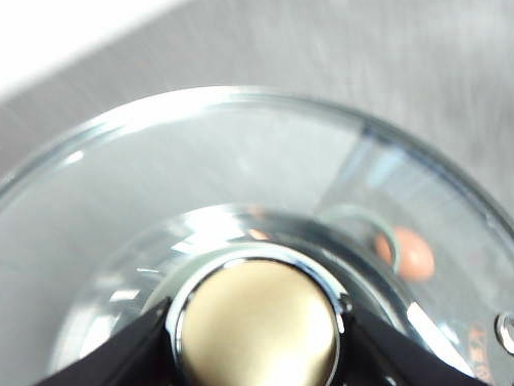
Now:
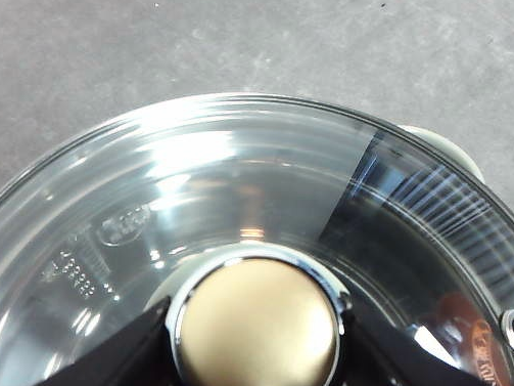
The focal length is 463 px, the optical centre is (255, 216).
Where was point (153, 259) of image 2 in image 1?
hidden
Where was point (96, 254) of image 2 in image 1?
hidden
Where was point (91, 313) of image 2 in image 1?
hidden
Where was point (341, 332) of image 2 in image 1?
moved
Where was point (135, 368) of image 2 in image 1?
on the gripper
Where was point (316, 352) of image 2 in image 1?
moved
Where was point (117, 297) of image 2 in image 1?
hidden
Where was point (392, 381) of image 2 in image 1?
on the gripper
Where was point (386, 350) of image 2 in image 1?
on the gripper
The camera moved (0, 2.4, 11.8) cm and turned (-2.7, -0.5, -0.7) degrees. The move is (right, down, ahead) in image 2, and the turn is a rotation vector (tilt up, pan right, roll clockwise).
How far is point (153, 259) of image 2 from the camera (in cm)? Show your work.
In image 1: hidden, so can't triangulate
Depth by eye ≈ 20.7 cm
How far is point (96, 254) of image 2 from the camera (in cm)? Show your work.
In image 1: hidden, so can't triangulate
Depth by eye ≈ 19.6 cm
